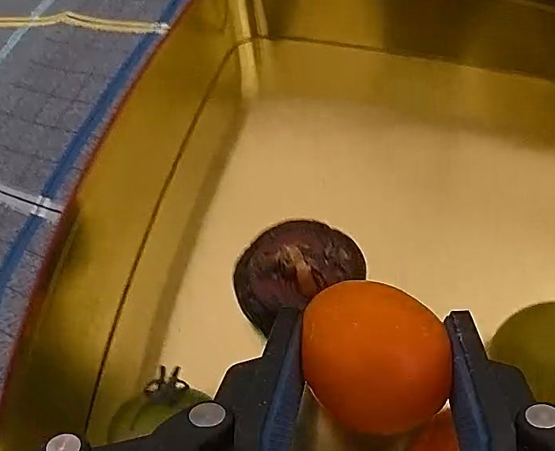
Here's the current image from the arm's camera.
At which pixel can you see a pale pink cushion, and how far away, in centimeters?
The camera can't see the pale pink cushion from here.
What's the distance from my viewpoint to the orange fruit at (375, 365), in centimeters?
~10.1 centimetres.
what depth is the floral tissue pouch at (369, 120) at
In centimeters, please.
I can't tell, because I don't see any floral tissue pouch.
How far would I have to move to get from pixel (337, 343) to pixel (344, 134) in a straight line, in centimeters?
~10.4 centimetres.
